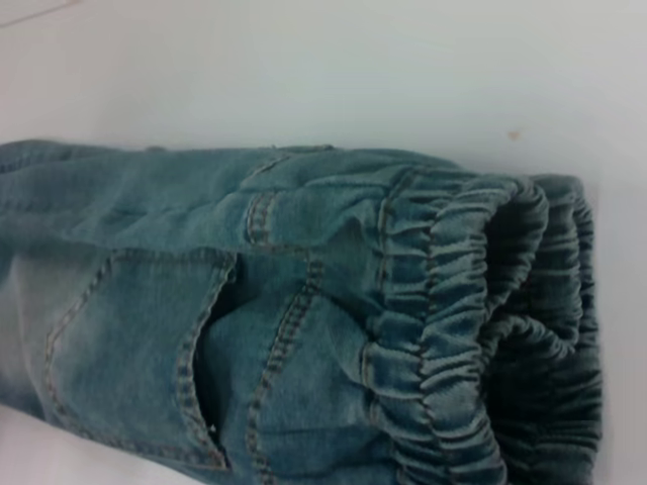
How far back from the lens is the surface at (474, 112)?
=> 0.272 meters
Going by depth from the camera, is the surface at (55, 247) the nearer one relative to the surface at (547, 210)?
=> no
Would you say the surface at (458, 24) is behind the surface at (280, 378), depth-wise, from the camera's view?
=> yes
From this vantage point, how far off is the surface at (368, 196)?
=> 0.202 meters
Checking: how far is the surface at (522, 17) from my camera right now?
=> 0.272 meters
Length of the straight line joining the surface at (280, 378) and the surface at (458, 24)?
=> 0.184 meters
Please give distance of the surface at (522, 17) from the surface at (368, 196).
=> 0.131 meters
